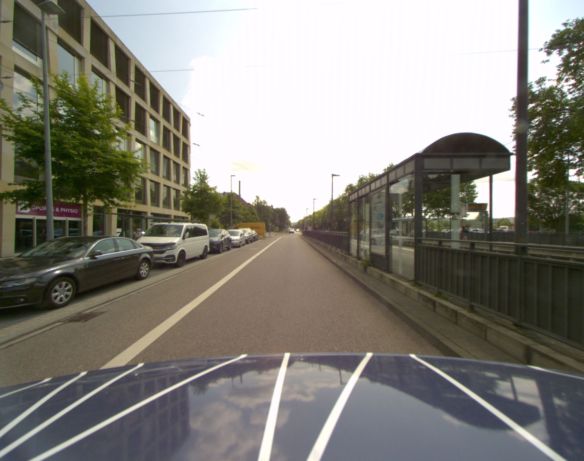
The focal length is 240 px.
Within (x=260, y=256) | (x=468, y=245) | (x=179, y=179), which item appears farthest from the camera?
(x=179, y=179)

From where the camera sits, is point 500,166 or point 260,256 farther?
point 260,256

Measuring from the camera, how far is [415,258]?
15.3 ft

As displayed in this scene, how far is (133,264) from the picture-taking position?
714 cm

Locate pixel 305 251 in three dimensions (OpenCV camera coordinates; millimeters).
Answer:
(903, 1483, 17150)

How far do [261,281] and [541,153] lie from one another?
2568cm

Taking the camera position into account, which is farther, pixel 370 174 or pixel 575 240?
pixel 370 174

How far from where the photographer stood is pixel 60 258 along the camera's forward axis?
21.4 feet

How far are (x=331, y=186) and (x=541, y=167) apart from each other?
21468 mm

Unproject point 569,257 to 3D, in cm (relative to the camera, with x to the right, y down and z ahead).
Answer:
(1310, 127, 1178)

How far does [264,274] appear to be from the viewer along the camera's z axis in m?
9.10

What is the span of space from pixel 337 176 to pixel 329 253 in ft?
16.4

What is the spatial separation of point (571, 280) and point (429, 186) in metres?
3.75

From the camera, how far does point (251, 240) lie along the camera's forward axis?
2956cm

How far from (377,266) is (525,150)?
2947 cm

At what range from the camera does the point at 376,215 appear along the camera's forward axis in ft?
22.8

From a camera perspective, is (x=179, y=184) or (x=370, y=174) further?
(x=370, y=174)

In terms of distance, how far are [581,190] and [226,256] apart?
160 ft

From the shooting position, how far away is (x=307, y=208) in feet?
134

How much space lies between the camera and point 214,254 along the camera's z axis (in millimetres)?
16398

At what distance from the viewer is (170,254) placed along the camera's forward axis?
9652mm

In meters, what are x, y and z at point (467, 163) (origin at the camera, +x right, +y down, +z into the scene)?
(3.33, -1.28, 4.71)

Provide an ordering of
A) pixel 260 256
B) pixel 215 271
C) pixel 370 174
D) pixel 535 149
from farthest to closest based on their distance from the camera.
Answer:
pixel 370 174 → pixel 535 149 → pixel 260 256 → pixel 215 271
